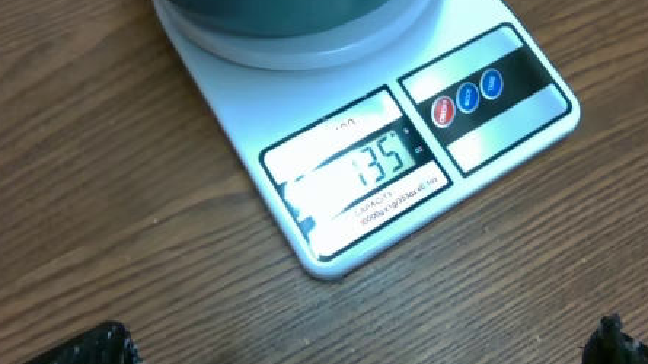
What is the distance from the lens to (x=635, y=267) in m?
0.202

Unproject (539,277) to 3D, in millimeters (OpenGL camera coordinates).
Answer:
(96, -42, -202)

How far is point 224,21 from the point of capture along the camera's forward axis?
18.7 cm

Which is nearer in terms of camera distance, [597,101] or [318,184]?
[318,184]

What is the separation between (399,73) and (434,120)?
0.091 ft

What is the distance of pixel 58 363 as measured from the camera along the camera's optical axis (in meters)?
0.077

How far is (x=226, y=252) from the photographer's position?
0.704 ft

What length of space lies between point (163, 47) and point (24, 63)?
7.2 cm

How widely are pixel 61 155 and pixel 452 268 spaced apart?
0.628 feet

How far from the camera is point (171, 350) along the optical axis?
200 millimetres

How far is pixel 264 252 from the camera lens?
0.700ft

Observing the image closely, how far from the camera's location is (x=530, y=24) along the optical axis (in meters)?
0.253

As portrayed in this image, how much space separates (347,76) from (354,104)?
0.014 metres

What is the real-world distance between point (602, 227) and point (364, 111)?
0.123m

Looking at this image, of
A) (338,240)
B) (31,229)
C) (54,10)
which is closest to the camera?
(338,240)

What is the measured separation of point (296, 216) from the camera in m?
0.200

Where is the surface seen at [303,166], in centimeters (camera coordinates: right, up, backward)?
(-0.8, 0.7, -20.6)

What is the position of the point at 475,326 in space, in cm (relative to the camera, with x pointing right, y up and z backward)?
(6.5, -6.2, -19.6)

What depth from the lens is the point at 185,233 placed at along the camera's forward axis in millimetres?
219

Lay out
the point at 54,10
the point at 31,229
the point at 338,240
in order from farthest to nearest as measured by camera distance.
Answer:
the point at 54,10, the point at 31,229, the point at 338,240

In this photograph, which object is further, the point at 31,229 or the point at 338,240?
the point at 31,229

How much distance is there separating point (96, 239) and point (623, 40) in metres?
0.288
